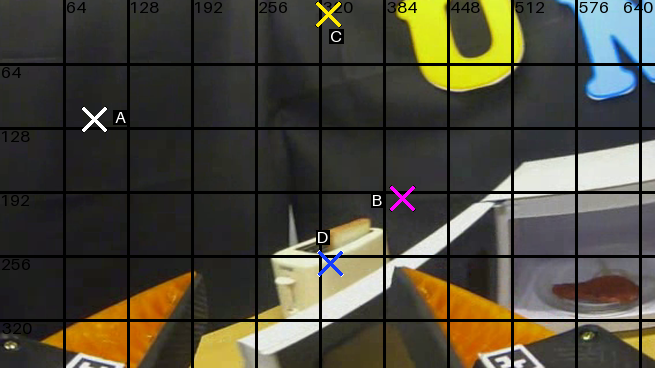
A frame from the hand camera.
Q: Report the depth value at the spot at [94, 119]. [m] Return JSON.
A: {"result_m": 0.767}
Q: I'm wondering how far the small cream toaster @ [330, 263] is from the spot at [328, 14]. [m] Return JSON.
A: {"result_m": 0.834}
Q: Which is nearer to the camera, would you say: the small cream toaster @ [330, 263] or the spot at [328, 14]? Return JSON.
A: {"result": "small cream toaster @ [330, 263]"}
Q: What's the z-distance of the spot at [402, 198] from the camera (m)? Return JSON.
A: {"result_m": 0.947}
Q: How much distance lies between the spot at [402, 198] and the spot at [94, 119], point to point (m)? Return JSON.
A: {"result_m": 0.791}
